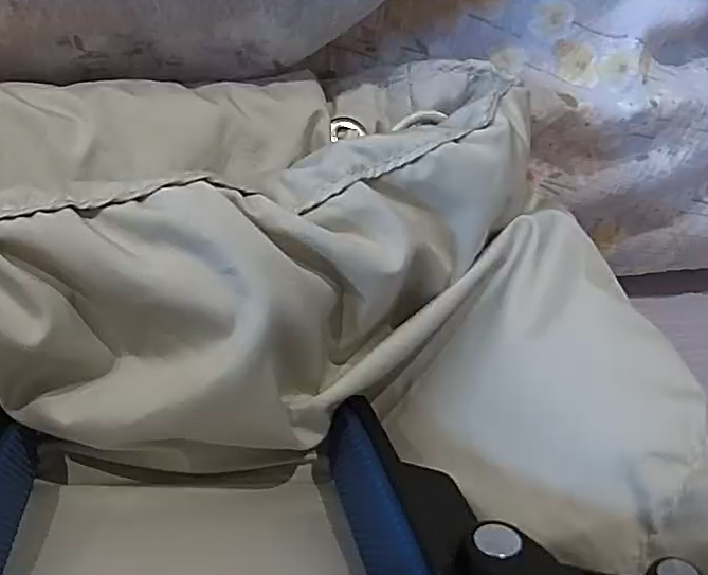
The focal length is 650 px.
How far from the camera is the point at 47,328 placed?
8.2 cm

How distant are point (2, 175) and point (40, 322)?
0.096 ft

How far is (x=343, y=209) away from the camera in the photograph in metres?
0.101

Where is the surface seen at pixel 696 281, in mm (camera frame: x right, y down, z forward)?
(135, -1, 230)

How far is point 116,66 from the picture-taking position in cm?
11.8

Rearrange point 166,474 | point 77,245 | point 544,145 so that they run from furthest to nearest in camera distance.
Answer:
point 544,145 > point 166,474 > point 77,245

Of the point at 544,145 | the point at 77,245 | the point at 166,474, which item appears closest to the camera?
the point at 77,245

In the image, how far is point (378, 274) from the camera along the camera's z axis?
10.1 cm

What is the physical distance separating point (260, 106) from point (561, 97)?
3.11 inches

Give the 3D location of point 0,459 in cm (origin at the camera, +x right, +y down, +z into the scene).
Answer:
(-5.0, 2.6, 8.3)

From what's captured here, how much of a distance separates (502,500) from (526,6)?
0.113 m

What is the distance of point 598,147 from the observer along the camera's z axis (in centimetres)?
16.2

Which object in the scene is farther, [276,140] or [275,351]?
[276,140]

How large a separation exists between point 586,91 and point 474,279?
7.6cm

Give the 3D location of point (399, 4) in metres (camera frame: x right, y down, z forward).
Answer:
(0.013, -0.063, 0.139)

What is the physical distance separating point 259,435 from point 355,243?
0.033 metres

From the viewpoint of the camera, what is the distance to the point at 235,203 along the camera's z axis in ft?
0.310

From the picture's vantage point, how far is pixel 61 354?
85 millimetres

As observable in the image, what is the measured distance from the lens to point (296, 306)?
95mm

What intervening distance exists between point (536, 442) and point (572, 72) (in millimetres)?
95

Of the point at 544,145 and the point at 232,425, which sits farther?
the point at 544,145

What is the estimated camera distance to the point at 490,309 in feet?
0.373
